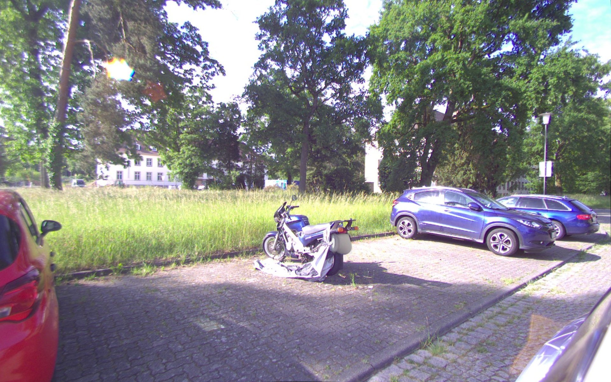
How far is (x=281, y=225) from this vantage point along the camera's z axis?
6.14m

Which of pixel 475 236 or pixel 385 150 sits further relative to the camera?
pixel 385 150

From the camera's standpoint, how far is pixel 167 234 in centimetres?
653

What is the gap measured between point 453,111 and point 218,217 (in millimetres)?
29132

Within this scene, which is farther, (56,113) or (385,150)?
(385,150)

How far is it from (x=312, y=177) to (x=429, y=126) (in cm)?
1398

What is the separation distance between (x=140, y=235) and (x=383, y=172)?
47436 millimetres

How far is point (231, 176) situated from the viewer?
4658 cm

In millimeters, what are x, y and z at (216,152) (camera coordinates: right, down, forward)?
(-14029, -5542, 52191)

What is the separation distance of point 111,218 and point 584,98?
65.0 meters

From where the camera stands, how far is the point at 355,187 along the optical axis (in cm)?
3359

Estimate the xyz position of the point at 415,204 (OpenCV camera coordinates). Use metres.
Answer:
(3.40, 0.51, 9.44)

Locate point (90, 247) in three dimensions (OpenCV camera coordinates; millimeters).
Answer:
(-3680, 1012, 5507)

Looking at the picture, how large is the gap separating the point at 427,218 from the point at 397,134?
30456 mm

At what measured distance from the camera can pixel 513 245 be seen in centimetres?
751

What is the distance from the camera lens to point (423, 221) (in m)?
9.27

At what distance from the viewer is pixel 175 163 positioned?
151 feet

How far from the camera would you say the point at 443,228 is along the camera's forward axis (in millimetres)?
8828

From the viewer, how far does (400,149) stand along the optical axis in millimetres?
30520

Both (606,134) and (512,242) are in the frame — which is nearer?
(512,242)

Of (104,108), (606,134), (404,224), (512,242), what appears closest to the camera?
(512,242)

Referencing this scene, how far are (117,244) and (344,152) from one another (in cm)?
2770

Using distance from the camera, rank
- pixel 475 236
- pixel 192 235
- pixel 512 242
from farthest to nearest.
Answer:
pixel 475 236, pixel 512 242, pixel 192 235
